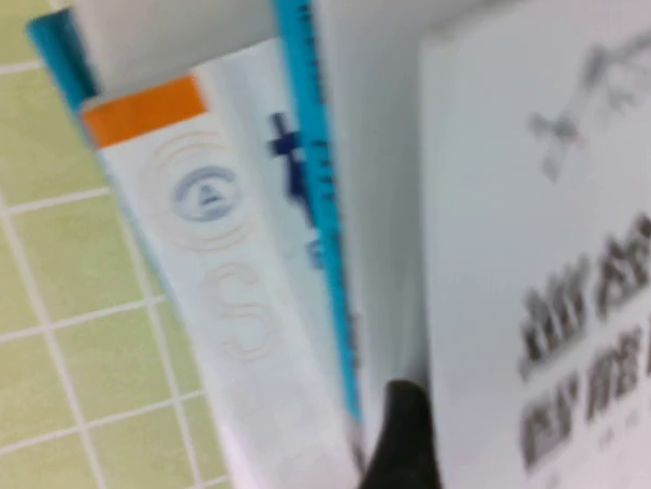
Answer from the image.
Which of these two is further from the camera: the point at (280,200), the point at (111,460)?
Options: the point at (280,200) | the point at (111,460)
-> the point at (111,460)
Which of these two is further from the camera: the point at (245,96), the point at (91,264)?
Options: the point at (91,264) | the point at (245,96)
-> the point at (91,264)
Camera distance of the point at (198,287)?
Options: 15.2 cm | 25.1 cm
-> 15.2 cm
